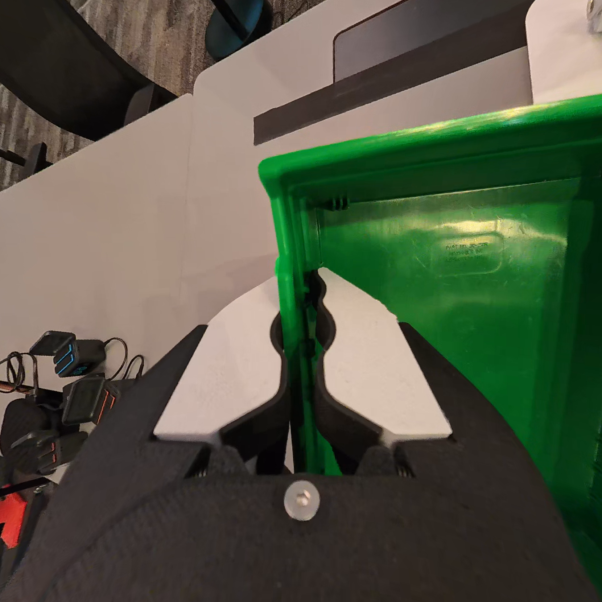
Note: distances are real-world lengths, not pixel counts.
The vector from the spot at pixel x=547, y=78 to the spot at pixel x=598, y=399 has a length of 28.7 centimeters.
Measured from the camera, the spot at pixel x=497, y=1 is 29.5 centimeters away.
The Euclidean distance from the spot at pixel x=196, y=283 to the spot at pixel x=579, y=540 measures 47.5 centimeters.
Measured from the camera, the spot at pixel x=547, y=78 is 26.4 centimeters away.
From where the picture was taken, the spot at pixel x=579, y=540 is about 17.8 centimeters away.
